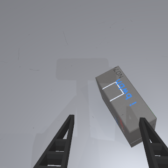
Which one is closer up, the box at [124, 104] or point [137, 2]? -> box at [124, 104]
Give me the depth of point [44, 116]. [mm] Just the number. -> 279
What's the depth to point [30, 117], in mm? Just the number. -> 284
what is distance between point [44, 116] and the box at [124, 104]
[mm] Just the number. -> 122
